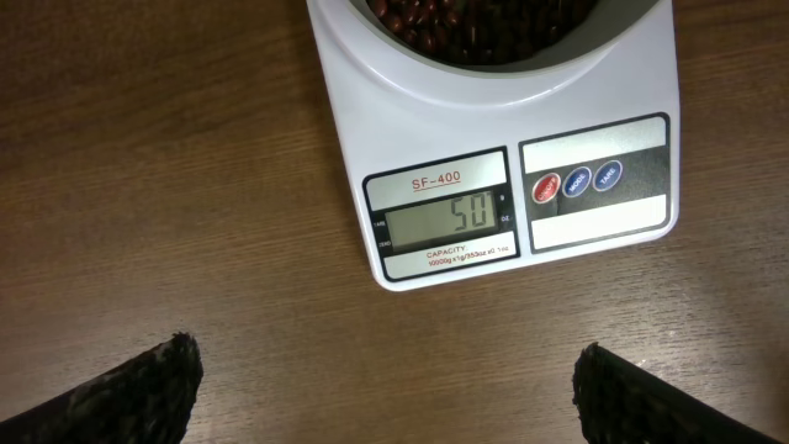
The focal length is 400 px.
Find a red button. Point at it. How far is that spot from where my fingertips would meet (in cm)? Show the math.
Where the fingertips would meet: at (391, 364), depth ~ 9.5 cm
Red button: at (549, 184), depth ~ 18.8 cm
Ahead = object depth - fingertip depth = 18.8 - 9.5 = 9.3 cm
Right of the fingertips ~ 7.3 cm
Down from the fingertips ~ -5.2 cm
Straight-line distance = sqrt(ahead**2 + right**2 + down**2) = sqrt(9.3**2 + 7.3**2 + (-5.2)**2) = 12.9 cm
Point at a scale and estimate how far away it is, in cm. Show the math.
Pixel: (511, 158)
Edges: (342, 145), (678, 145)
Size in pixels = 678 - 342 = 336 px
True size ~ 15.5 cm
Distance = focal length * true size / size in pixels = 400 * 15.5 / 336 = 18.5 cm
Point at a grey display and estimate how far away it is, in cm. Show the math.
Pixel: (456, 216)
Edges: (389, 230), (494, 208)
Size in pixels = sqrt((494 - 389)**2 + (230 - 208)**2) = 107 px
True size ~ 5.1 cm
Distance = focal length * true size / size in pixels = 400 * 5.1 / 107 = 19.1 cm
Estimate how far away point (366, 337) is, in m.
0.225
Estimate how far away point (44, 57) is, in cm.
20.2
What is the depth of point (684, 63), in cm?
19.5
